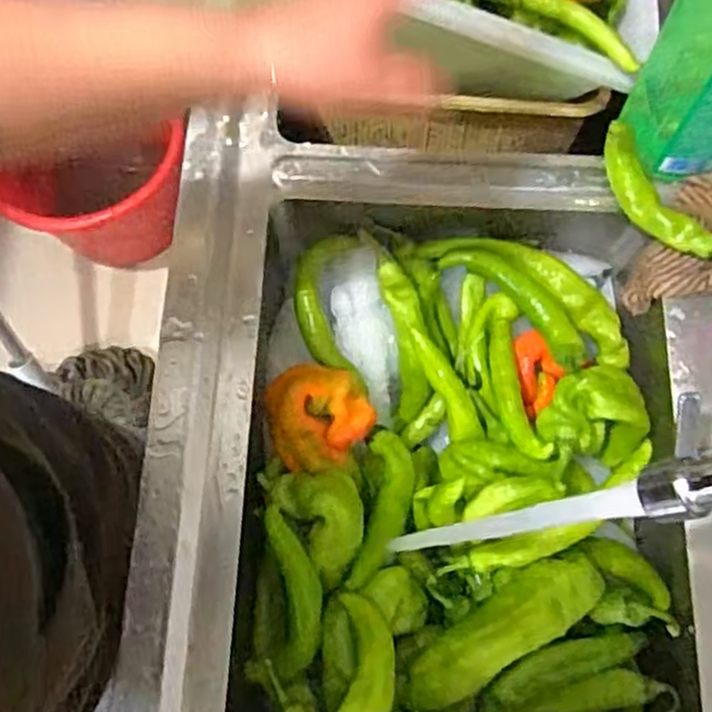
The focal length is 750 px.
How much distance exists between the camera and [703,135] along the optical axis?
1.699ft

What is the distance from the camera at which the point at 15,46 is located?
0.352m

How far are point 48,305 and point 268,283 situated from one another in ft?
2.535

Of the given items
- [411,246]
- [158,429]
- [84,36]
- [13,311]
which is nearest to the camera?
[84,36]

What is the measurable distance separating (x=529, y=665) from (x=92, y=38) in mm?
503

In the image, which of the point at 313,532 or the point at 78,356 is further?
the point at 78,356

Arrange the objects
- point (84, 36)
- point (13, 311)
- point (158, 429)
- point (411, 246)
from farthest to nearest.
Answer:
point (13, 311), point (411, 246), point (158, 429), point (84, 36)

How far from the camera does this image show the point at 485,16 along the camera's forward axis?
1.726 ft

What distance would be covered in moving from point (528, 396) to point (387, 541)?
0.172 metres

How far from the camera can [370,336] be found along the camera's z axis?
65.4 centimetres

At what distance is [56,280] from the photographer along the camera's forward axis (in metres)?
1.352

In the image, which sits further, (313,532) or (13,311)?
(13,311)

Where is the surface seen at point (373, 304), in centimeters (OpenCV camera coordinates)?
(1.6, -4.6, 65.7)

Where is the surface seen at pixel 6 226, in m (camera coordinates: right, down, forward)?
(-0.599, -0.225, 1.313)

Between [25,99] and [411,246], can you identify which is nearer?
[25,99]

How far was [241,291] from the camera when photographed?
0.575 m

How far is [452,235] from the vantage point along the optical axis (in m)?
0.633

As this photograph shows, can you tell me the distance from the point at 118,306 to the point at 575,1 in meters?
1.022

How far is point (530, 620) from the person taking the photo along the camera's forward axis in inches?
21.84

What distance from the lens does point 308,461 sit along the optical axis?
591 mm

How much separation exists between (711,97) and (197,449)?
422 millimetres

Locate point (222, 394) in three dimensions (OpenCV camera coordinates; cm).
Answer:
(-9.6, 2.6, 56.0)

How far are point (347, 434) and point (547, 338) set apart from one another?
176 millimetres
